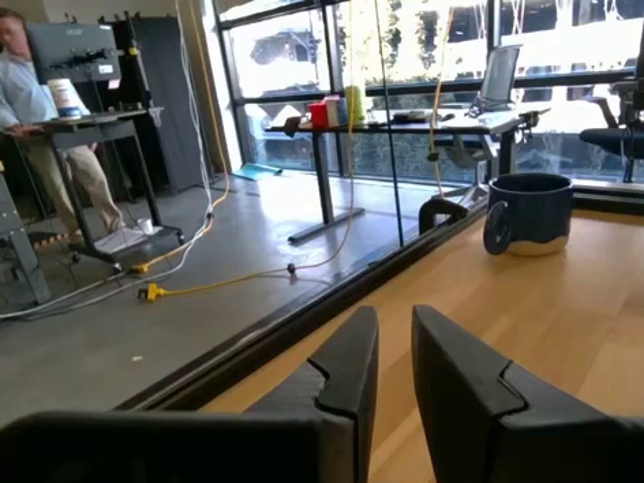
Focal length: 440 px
Q1. So how far away from us is the dark blue mug at (527, 227) in this picture in centimetres? Format: JSON
A1. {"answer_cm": 55.1}

Q2. width of the dark blue mug at (527, 227) in centimetres? Format: JSON
A2. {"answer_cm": 10.8}

